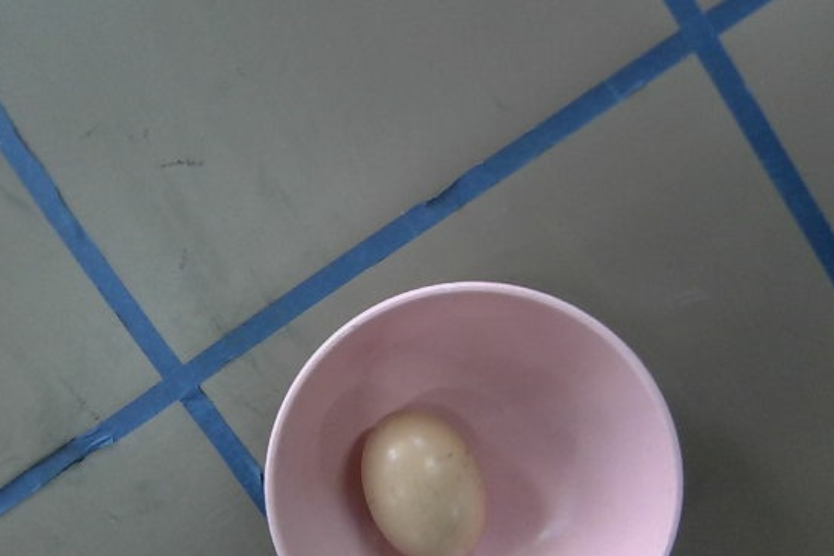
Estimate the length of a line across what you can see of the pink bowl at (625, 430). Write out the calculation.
Physical size ≈ 13.4 cm
Edges: (265, 483), (682, 483)
Size in the image = 682 − 265 = 417 px
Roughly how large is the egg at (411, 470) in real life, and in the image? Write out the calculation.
Physical size ≈ 5.7 cm
Edges: (379, 423), (467, 554)
Size in the image = √((467 − 379)² + (554 − 423)²) = 158 px
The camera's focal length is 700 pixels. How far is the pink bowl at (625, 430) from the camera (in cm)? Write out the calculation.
Depth = focal length × physical size / size in the image = 700 × 13.4 / 417 = 22.5 cm
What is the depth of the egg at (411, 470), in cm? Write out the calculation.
Depth = focal length × physical size / size in the image = 700 × 5.7 / 158 = 25.3 cm
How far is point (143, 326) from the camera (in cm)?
28.0
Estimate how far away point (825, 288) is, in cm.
26.7
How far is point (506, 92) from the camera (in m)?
0.263
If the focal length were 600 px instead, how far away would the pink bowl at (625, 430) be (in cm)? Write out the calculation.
Depth = focal length × physical size / size in the image = 600 × 13.4 / 417 = 19.3 cm
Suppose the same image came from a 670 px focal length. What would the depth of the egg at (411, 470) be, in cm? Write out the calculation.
Depth = focal length × physical size / size in the image = 670 × 5.7 / 158 = 24.2 cm
